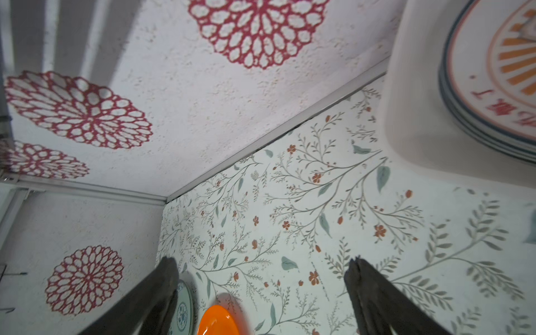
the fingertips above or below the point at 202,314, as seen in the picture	above
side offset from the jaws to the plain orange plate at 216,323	9.1 centimetres left
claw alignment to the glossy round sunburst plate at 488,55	20.3 centimetres right, then 9.3 centimetres up
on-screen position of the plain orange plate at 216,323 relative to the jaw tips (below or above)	below
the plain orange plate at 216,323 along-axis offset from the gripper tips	12.7 centimetres
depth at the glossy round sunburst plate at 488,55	16.9 centimetres
